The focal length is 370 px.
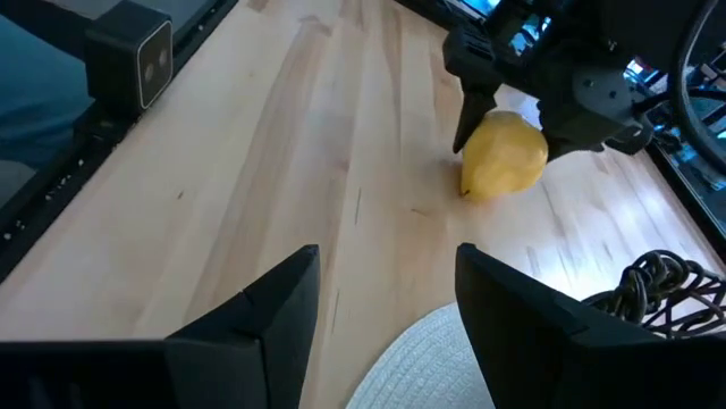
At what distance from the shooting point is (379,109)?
36.7 cm

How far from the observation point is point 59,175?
0.618 ft

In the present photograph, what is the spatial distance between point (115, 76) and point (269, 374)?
0.20 metres

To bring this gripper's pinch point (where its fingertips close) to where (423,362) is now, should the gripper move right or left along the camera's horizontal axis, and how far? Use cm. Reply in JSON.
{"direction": "right", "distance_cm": 2.5}

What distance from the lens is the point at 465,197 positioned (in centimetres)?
33.8

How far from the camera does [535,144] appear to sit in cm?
30.9

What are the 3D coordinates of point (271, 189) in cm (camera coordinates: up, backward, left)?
(1.1, -24.5, 6.1)

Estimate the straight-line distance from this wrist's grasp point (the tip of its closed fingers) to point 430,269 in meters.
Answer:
0.16

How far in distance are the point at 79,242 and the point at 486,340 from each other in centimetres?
18.7

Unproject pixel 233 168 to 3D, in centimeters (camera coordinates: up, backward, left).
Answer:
(2.4, -24.2, 8.5)

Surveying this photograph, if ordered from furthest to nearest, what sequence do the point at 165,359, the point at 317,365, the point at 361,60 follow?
the point at 361,60 → the point at 317,365 → the point at 165,359

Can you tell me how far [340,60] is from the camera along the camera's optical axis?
15.28 inches

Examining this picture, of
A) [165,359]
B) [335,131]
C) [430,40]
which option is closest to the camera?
[165,359]

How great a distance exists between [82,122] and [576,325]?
0.25m

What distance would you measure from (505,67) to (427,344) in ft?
0.69

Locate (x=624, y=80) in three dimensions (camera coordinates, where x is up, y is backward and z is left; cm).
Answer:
(8.5, -24.6, -17.7)

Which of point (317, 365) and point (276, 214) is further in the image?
point (276, 214)

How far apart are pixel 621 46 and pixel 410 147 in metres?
0.17

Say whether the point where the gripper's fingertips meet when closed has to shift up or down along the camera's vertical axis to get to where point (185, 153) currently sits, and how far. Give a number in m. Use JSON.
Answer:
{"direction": "up", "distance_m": 0.051}

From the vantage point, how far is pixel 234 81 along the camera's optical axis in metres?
0.29

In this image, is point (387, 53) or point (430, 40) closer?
point (387, 53)

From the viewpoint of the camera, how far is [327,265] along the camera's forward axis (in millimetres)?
228

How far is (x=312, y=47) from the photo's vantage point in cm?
37.9

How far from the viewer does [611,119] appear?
245 mm

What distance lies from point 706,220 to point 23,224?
81.7 cm

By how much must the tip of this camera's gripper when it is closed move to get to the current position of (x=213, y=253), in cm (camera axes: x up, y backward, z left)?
(-0.8, -9.2, 9.2)

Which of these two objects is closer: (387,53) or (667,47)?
(667,47)
